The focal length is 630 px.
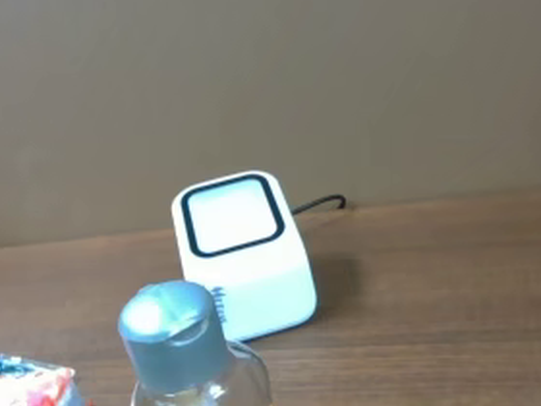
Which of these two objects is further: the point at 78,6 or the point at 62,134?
the point at 62,134

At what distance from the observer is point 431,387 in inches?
14.64

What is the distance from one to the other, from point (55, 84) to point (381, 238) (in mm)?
359

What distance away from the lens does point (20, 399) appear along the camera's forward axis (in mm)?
261

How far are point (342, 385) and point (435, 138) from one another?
0.28 metres

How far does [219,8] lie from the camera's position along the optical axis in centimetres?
57.4

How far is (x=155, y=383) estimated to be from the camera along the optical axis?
187mm

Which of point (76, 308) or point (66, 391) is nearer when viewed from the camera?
point (66, 391)

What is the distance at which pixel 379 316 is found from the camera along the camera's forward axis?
1.490ft

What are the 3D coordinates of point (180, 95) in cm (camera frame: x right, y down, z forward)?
(-8.6, -10.3, 62.2)

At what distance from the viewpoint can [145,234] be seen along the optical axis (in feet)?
2.28

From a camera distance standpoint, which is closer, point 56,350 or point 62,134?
point 56,350

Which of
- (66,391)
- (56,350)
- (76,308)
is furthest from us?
(76,308)

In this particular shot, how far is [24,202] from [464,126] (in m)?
0.49

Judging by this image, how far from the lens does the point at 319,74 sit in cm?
58.0

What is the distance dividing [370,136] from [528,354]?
0.28 meters

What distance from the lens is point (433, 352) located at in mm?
402

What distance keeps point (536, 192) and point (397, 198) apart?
0.13 meters

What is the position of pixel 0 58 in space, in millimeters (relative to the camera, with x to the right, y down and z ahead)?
(-267, -143, 647)

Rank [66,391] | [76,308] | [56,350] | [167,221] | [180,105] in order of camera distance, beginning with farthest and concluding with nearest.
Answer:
[167,221], [180,105], [76,308], [56,350], [66,391]

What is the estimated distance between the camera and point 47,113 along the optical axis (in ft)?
2.18

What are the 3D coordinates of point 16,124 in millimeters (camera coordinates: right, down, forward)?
(-266, -81, 680)

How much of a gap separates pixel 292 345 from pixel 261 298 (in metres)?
0.04
